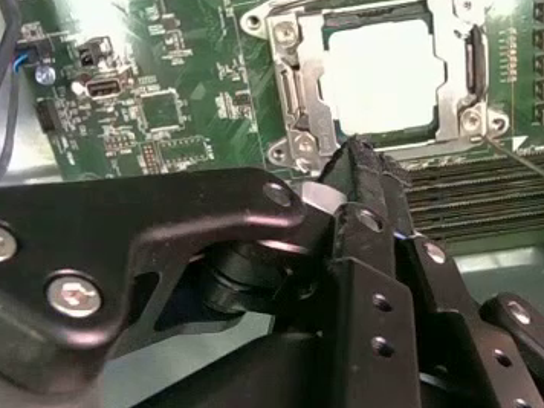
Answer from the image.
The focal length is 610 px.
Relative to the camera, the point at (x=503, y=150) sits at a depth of 251 mm.
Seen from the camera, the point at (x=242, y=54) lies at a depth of 244 mm.
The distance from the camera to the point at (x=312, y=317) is 97 mm.
